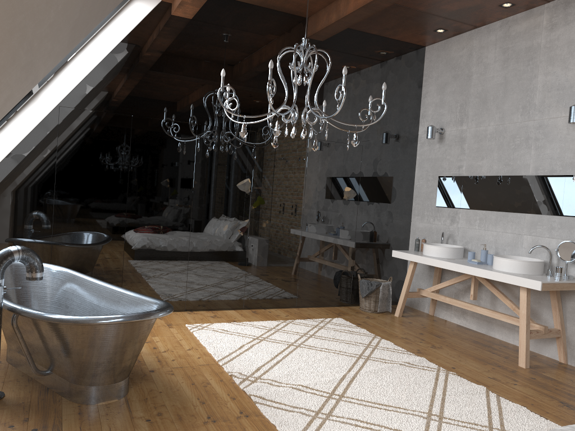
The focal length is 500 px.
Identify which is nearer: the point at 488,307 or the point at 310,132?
the point at 310,132

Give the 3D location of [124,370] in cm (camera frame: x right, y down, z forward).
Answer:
(-98, 94, 300)

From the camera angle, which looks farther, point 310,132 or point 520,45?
point 520,45

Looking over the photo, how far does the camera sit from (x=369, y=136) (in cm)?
615

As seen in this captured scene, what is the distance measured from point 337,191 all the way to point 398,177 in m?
0.92

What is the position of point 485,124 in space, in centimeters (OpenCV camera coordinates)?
(217, -100, 545)

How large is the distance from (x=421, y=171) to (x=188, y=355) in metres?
3.87

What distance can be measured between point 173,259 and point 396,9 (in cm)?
353

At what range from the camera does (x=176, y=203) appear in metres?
5.21

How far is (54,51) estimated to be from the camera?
2.67m

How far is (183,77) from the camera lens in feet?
16.9

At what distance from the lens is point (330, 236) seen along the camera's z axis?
6011 mm

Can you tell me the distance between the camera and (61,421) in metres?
2.71

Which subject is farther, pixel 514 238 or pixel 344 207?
pixel 344 207

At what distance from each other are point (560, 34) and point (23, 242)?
539cm

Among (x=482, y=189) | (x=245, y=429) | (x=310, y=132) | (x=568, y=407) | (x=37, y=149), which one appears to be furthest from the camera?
(x=482, y=189)

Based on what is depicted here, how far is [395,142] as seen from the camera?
20.7ft

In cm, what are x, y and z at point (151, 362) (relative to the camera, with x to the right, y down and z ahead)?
(-101, 110, 371)

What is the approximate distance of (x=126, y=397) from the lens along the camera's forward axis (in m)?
3.07

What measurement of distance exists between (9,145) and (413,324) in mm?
4428

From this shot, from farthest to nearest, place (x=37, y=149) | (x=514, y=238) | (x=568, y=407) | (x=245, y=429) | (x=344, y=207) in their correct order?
(x=344, y=207), (x=514, y=238), (x=37, y=149), (x=568, y=407), (x=245, y=429)

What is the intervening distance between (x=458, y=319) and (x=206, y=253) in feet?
9.62

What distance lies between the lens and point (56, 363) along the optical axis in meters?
3.00
